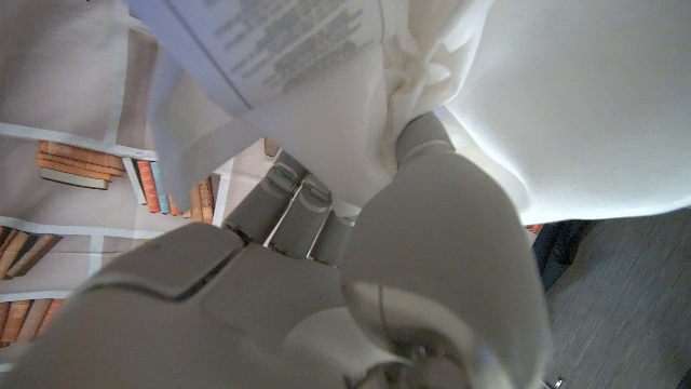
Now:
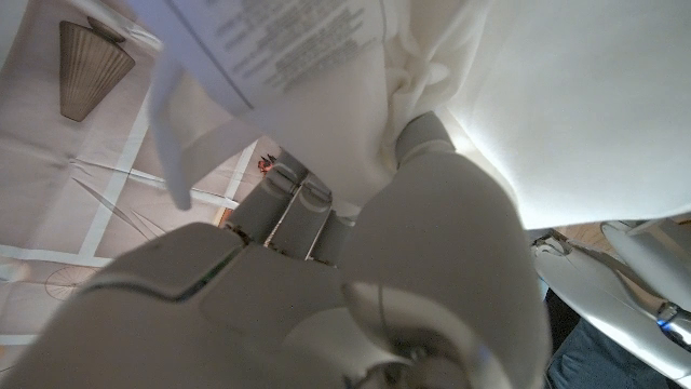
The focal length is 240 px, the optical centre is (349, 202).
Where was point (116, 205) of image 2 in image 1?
hidden
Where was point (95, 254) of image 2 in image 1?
hidden
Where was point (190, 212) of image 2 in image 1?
hidden
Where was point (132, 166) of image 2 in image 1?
hidden
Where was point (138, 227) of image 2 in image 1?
hidden
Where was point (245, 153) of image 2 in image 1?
hidden
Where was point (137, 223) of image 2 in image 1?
hidden
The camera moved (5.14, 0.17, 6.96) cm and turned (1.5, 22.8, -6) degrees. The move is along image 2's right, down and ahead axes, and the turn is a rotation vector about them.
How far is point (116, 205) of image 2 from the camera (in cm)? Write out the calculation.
In image 1: hidden, so can't triangulate
Depth ≈ 41.0 cm
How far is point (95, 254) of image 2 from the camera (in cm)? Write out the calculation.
In image 1: hidden, so can't triangulate
Depth ≈ 41.2 cm
